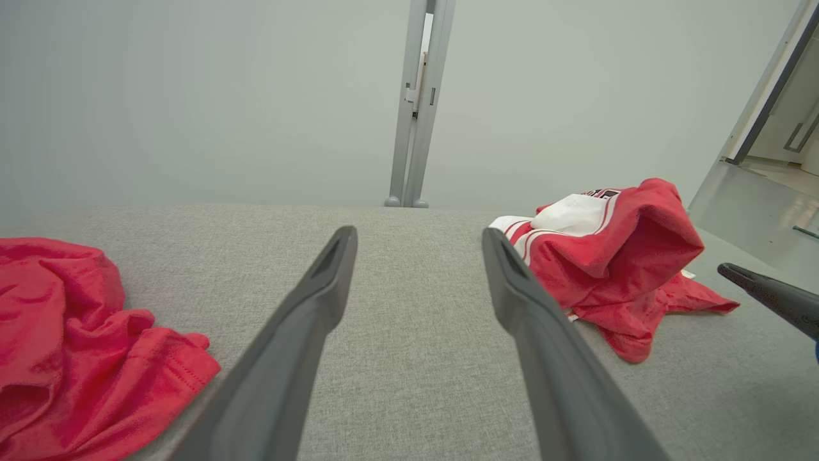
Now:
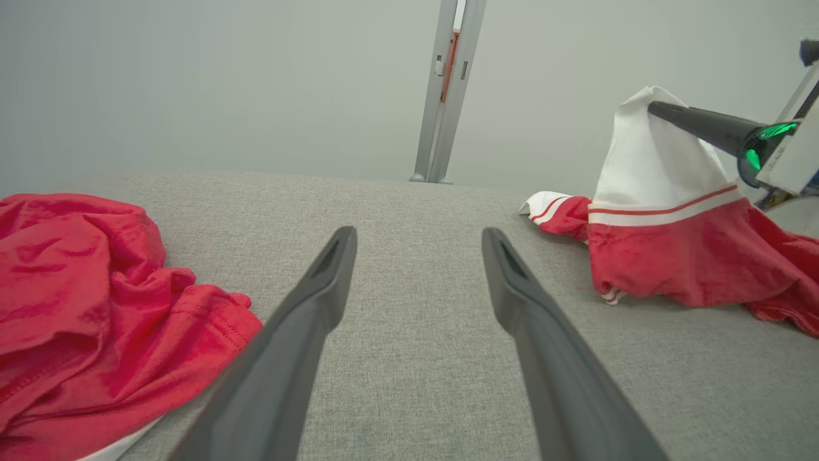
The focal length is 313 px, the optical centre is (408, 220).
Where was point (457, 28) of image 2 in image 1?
[425, 52]
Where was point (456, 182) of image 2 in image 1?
[431, 204]
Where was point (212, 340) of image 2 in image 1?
[167, 384]
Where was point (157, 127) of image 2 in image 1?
[125, 159]
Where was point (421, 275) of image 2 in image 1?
[385, 304]
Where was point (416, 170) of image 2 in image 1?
[390, 193]
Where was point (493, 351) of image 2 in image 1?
[453, 378]
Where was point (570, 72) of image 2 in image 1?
[532, 96]
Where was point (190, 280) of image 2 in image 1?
[149, 322]
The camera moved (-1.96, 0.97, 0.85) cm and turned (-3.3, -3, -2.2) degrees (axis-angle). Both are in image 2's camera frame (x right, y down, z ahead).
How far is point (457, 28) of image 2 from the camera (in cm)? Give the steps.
In image 1: (425, 52)
Lens distortion: small
Without the rotation = (425, 52) rotated by (3.3, 3, 2.2) degrees = (449, 28)
Disparity in x = 449 - 457 = -8 px, too small to triangulate
Depth by eye: about 60.9 cm
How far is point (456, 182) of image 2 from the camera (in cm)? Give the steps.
In image 1: (431, 204)
Lens distortion: small
Without the rotation = (431, 204) rotated by (3.3, 3, 2.2) degrees = (449, 187)
Disparity in x = 449 - 456 = -7 px, too small to triangulate
Depth by eye: about 79.4 cm
